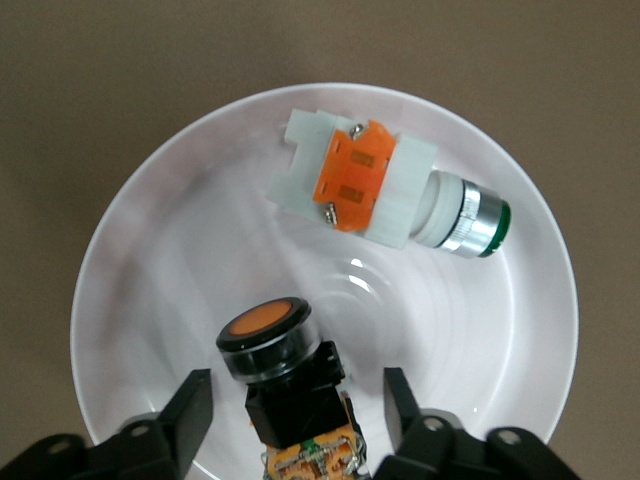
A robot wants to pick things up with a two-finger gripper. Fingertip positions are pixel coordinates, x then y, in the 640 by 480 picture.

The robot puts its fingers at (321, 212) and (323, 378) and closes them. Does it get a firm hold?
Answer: No

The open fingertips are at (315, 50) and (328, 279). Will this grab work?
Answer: Yes

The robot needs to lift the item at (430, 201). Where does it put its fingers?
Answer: [[338, 266], [347, 63]]

